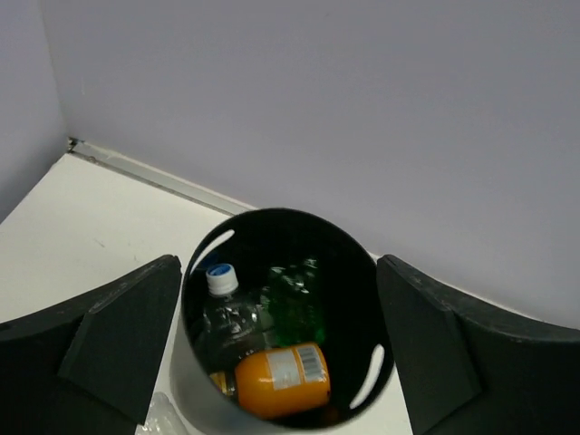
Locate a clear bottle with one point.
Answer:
(223,313)

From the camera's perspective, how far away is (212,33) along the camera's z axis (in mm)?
413

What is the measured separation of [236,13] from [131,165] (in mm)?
333

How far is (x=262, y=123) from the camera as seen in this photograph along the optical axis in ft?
1.651

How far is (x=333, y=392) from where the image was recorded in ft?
1.145

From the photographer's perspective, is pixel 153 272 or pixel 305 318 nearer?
pixel 153 272

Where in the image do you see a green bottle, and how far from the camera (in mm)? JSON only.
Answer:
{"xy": [294, 304], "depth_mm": 419}

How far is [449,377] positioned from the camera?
3.29 inches

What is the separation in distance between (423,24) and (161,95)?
1.143ft

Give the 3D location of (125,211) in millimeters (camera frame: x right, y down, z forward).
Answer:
(-263, -17, 555)

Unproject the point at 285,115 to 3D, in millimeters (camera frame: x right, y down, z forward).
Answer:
(-9, -146, 484)

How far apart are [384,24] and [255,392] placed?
0.395 meters

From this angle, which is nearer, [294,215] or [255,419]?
[255,419]

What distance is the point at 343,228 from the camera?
649 millimetres

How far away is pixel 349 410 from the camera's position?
296 mm

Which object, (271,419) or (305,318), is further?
(305,318)

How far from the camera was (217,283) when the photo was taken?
1.189 ft

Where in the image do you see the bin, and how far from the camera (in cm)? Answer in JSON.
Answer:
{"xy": [281, 214], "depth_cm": 35.5}

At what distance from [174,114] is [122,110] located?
0.276 feet

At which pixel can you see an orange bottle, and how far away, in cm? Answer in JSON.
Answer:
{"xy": [281, 379], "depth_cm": 33.8}

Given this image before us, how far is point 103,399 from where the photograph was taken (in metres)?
0.089
